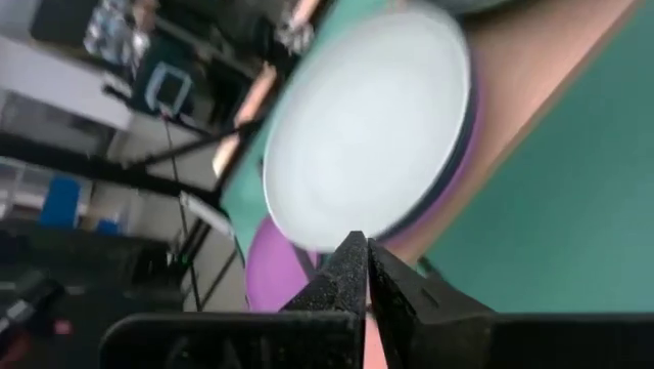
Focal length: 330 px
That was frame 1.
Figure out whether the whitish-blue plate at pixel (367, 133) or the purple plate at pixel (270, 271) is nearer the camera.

the whitish-blue plate

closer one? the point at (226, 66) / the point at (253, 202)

the point at (253, 202)

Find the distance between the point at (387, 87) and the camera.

approx. 25.3 centimeters

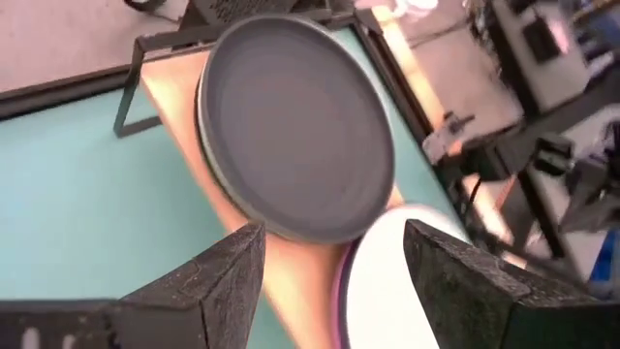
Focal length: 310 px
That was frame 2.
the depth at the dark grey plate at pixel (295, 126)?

approx. 29.4 centimeters

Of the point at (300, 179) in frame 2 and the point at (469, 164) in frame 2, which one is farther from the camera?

the point at (469, 164) in frame 2

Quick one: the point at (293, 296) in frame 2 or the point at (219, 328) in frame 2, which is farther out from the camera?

the point at (293, 296) in frame 2

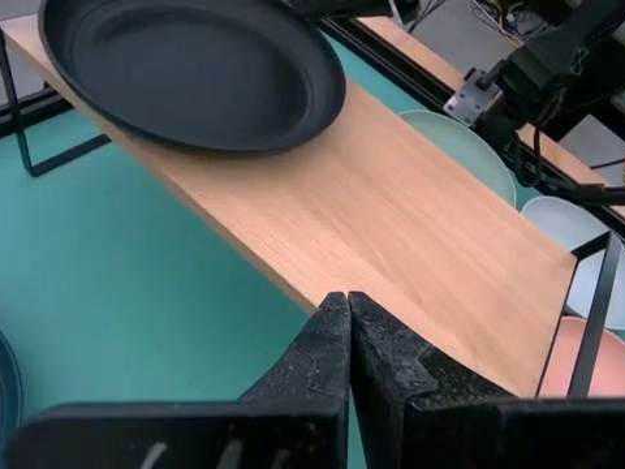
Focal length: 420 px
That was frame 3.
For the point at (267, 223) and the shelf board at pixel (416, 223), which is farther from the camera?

the shelf board at pixel (416, 223)

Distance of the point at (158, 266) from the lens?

approx. 37.1 centimeters

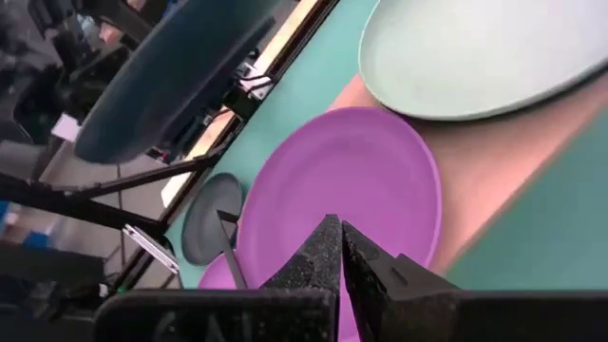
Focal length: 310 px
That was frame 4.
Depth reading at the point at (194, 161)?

approx. 68.2 centimeters

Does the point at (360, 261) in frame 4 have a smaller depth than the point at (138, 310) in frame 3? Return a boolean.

true

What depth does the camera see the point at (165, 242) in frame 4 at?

approx. 70.3 centimeters

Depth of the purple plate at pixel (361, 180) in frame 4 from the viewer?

approx. 24.9 centimeters

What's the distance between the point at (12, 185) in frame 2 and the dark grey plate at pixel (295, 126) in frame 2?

approx. 26.6 centimeters

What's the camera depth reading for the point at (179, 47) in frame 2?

approx. 25.3 centimeters

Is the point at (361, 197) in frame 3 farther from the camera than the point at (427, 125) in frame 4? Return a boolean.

true

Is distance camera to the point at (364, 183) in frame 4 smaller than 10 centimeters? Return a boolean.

false

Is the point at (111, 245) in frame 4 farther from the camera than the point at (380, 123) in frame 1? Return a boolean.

true

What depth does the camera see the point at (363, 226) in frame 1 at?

approx. 21.9 centimeters

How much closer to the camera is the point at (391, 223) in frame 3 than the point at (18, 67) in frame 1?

318.7 centimeters

